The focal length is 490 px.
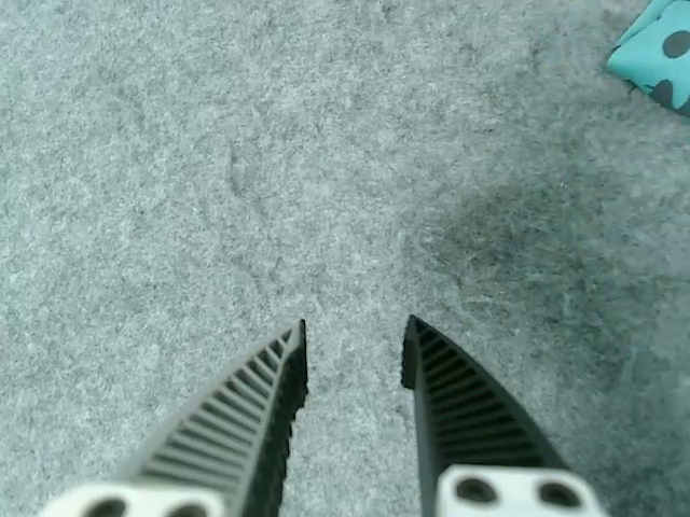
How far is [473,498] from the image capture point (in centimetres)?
7.4

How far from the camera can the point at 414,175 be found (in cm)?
22.7

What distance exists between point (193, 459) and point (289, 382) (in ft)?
0.10

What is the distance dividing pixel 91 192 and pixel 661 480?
0.30 m

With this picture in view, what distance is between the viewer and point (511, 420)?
93 millimetres

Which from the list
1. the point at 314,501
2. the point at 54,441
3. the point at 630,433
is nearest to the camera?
the point at 630,433

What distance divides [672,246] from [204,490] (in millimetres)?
198

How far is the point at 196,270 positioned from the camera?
0.25 meters

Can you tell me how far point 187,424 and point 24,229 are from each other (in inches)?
9.86

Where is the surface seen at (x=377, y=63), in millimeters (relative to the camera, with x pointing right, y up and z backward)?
(18, 98, -242)

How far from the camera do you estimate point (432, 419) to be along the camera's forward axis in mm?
95

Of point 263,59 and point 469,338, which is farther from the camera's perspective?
point 263,59

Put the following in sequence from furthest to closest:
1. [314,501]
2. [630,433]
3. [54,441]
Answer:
[54,441] > [314,501] > [630,433]

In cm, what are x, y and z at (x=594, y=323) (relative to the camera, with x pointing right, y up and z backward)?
(10.2, -2.6, -19.7)

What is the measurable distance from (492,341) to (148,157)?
203mm

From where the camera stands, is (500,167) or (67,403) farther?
(67,403)

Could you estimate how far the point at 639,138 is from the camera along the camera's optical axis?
20.5cm

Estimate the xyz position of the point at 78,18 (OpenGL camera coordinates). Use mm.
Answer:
(-163, 149, -300)

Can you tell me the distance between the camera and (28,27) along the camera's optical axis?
311mm

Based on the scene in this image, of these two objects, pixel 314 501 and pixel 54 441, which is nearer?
pixel 314 501

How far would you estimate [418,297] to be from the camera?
0.22m

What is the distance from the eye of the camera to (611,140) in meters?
0.21

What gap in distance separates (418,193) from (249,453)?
163 millimetres
